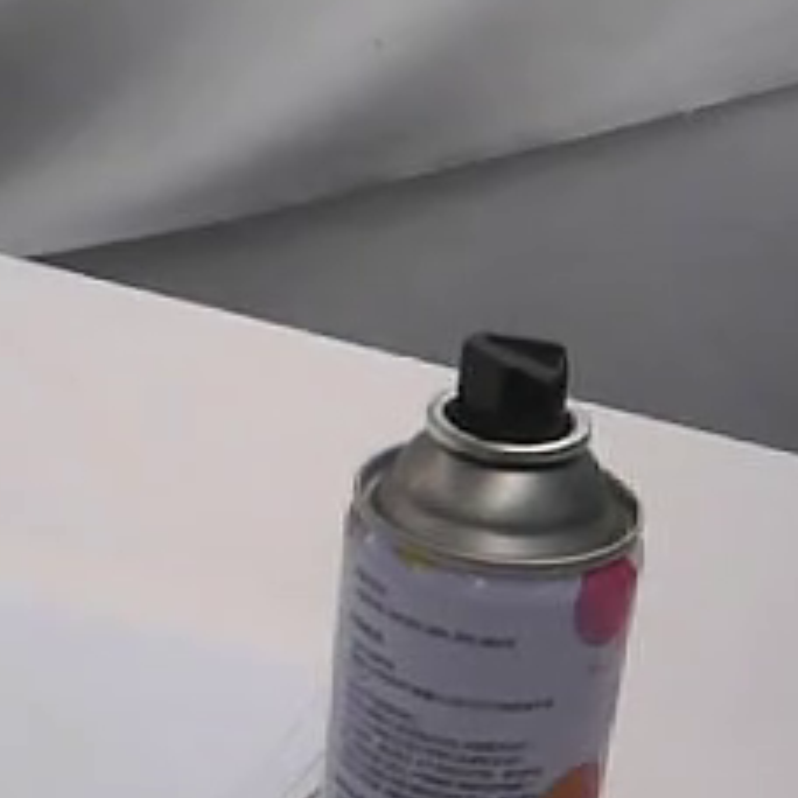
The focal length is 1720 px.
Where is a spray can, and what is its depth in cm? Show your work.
Position in the image: (488, 530)
Endpoints: (336, 632), (622, 659)
Apparent size = √((622 − 336)² + (659 − 632)²) = 287 px
Real size ≈ 5.6 cm
Distance from the camera = focal length × real size / apparent size = 1720 × 5.6 / 287 = 33.6 cm
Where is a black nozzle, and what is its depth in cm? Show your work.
Position in the image: (512, 400)
Endpoints: (460, 388), (568, 388)
Apparent size = 568 − 460 = 108 px
Real size ≈ 2.1 cm
Distance from the camera = focal length × real size / apparent size = 1720 × 2.1 / 108 = 33.4 cm
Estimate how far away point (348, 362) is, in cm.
73.6
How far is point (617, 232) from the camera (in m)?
0.973
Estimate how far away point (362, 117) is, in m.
0.980
